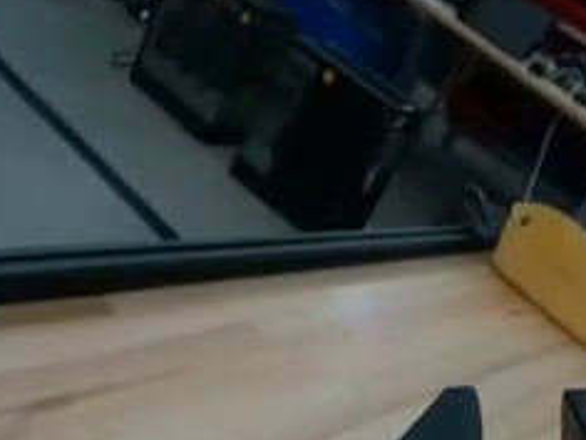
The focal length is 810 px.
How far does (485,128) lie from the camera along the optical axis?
347.4 centimetres

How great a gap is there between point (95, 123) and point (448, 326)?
7.602ft

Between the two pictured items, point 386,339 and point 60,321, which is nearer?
point 60,321

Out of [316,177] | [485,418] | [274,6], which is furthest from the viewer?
[274,6]

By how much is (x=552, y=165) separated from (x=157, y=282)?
9.514 feet

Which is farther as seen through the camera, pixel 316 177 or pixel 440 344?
pixel 316 177

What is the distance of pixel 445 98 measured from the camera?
3.664 meters

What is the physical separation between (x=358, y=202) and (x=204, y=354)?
7.278 feet

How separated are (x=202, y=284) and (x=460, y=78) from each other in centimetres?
325.0

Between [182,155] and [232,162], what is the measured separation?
0.186 meters

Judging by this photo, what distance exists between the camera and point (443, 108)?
3710 mm

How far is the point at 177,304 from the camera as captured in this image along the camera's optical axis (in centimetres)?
46.7

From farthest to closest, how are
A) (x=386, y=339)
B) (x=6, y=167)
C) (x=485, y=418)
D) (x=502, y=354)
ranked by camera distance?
(x=6, y=167)
(x=502, y=354)
(x=386, y=339)
(x=485, y=418)

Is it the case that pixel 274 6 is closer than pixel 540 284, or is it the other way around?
pixel 540 284

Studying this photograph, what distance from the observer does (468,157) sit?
3.810 m

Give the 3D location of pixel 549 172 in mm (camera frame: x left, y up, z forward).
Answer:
(-1038, 195, 3156)

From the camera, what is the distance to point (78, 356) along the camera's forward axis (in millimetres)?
395

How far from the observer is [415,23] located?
11.505 ft

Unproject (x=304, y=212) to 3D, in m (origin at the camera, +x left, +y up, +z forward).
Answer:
(-0.047, 0.022, 2.726)

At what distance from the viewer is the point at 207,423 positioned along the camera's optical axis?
0.388m

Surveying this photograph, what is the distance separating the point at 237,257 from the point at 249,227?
2069 mm

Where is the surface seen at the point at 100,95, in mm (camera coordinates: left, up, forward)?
(640, 420, 2978)

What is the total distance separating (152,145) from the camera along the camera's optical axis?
279.1cm
